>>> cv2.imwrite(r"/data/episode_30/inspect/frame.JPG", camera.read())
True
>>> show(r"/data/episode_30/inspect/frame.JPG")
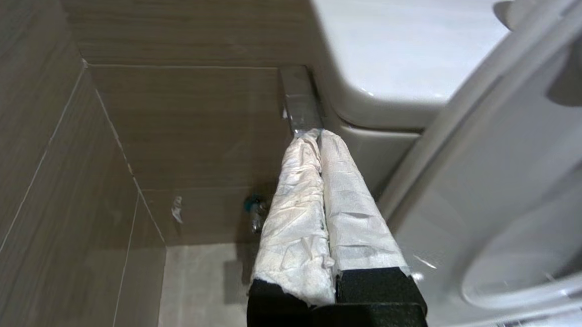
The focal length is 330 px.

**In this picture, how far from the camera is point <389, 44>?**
0.247 m

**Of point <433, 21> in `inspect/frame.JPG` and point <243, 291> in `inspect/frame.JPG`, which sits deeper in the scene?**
point <243, 291> in `inspect/frame.JPG`

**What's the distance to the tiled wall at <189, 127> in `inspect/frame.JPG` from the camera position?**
0.569 m

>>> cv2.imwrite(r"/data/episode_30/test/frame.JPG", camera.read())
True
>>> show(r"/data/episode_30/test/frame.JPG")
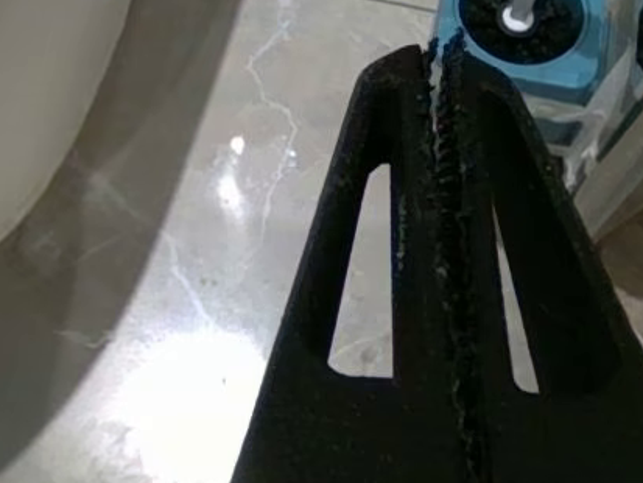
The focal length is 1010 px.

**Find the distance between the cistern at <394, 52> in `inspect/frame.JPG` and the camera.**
0.239 m

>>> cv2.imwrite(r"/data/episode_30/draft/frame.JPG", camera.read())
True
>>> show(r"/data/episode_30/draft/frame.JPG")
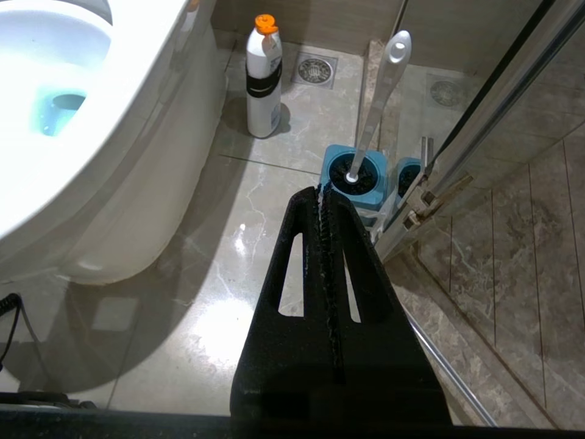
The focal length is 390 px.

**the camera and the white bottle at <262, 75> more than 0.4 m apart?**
yep

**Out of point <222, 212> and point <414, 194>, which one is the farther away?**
point <222, 212>

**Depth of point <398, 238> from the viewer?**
0.540 m

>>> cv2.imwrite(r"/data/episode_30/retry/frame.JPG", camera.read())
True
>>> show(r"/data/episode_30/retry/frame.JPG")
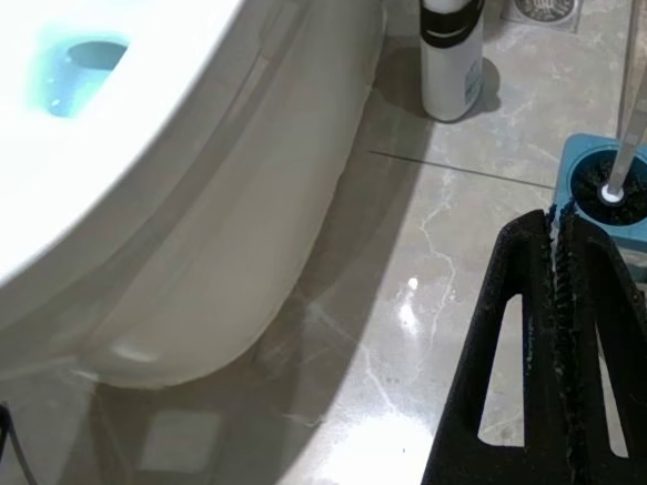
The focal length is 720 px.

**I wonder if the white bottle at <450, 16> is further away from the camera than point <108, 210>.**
yep

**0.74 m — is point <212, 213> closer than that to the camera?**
yep

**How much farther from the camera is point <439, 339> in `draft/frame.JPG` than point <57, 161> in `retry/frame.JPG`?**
0.275 m

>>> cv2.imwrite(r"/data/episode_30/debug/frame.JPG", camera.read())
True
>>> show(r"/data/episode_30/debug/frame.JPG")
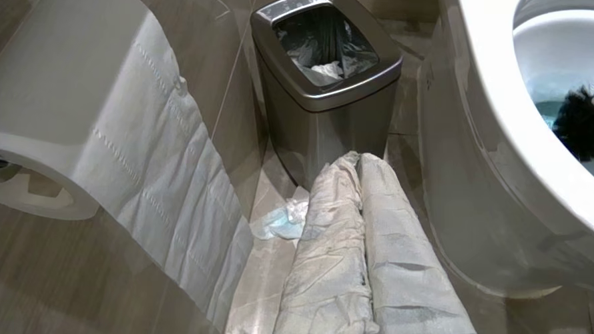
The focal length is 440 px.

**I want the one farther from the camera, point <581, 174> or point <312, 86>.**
point <312, 86>

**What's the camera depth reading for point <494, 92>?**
0.441 m

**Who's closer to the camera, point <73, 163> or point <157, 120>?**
point <73, 163>

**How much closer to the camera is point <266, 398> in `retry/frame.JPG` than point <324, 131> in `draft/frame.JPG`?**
0.142 m

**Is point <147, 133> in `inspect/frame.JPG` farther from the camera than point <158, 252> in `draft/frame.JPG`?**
nope

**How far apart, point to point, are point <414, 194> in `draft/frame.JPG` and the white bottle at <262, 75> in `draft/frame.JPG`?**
0.377 m

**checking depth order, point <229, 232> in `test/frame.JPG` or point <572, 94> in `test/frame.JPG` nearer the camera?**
point <572, 94> in `test/frame.JPG`

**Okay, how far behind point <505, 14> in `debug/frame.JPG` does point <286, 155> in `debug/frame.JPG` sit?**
0.301 m

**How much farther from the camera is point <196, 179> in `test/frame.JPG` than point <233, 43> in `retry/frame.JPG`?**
0.327 m

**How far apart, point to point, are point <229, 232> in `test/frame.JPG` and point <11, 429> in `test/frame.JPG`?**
0.200 m

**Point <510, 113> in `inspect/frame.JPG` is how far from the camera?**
0.174 m

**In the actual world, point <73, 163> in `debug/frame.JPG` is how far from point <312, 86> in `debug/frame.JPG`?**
0.472 m

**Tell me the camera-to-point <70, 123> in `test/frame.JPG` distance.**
0.739 m

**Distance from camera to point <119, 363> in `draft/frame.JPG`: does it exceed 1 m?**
nope

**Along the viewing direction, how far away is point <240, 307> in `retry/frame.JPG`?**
0.708 m

